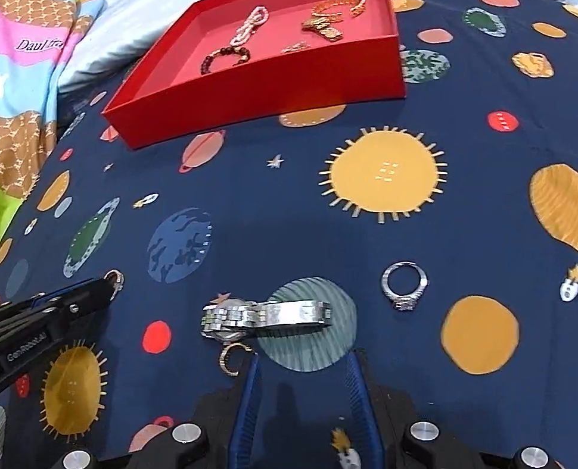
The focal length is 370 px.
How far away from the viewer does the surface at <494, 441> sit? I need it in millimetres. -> around 112 mm
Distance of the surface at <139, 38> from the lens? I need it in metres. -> around 0.446 m
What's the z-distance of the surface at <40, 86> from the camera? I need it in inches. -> around 19.2 in
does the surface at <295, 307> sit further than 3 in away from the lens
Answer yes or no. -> yes
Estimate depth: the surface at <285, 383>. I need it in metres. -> around 0.156 m
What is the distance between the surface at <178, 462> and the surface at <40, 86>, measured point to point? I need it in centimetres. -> around 65.7 cm
